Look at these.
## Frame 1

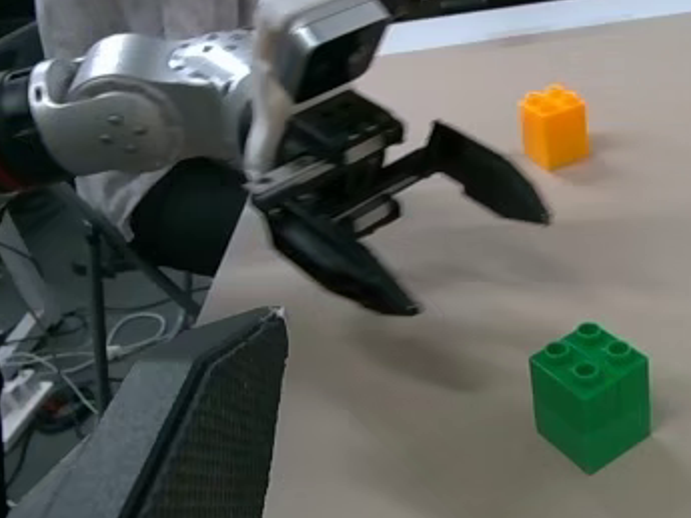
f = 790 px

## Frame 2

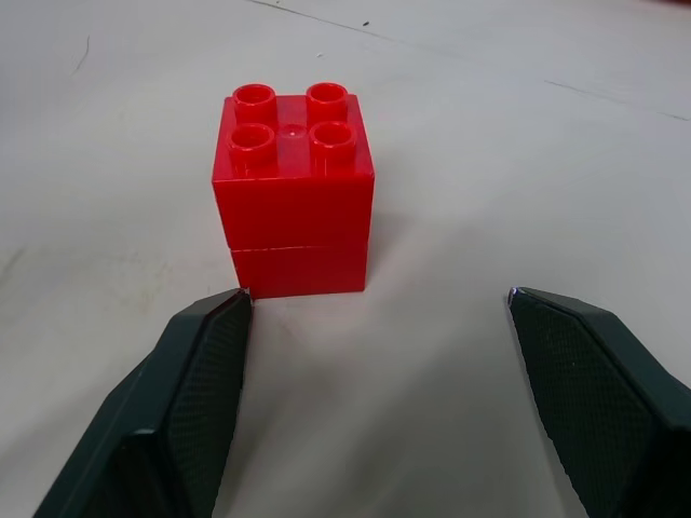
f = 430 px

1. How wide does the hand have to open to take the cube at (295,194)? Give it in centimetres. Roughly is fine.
Around 3 cm.
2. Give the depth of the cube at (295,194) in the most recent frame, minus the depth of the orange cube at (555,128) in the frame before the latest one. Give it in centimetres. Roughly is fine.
-39 cm.
